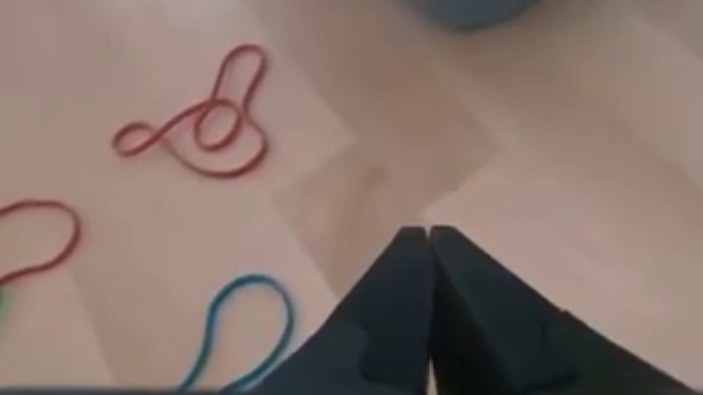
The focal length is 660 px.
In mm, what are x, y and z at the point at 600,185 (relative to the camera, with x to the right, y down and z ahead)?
(99, -5, 260)

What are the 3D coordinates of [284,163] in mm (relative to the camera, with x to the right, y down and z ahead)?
(-30, -16, 297)

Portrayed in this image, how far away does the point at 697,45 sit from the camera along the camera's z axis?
28.3 centimetres

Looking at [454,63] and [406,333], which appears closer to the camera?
[406,333]

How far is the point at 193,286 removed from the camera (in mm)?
276

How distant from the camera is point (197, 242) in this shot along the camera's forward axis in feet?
0.940

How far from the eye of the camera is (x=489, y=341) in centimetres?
7.2

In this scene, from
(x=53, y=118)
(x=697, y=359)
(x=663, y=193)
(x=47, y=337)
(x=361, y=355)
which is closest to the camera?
(x=361, y=355)

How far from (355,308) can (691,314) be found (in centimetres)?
19.6

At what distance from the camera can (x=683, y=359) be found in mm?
224

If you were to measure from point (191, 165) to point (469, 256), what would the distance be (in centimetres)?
23.2

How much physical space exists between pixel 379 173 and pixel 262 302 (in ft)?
0.241

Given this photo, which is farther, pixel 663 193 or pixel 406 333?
pixel 663 193

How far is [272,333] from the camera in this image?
0.259m

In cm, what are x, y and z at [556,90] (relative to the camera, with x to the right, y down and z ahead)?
(9.0, -4.7, 28.6)

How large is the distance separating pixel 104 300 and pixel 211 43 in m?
0.143

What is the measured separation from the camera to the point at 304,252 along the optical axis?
27.4 cm

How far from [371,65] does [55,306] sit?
17.8 cm

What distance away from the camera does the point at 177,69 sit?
0.339 m

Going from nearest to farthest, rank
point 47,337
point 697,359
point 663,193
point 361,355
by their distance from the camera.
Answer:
1. point 361,355
2. point 697,359
3. point 663,193
4. point 47,337

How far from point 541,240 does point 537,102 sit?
0.217ft

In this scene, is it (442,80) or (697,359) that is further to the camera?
(442,80)

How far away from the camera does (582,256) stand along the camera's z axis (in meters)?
0.248
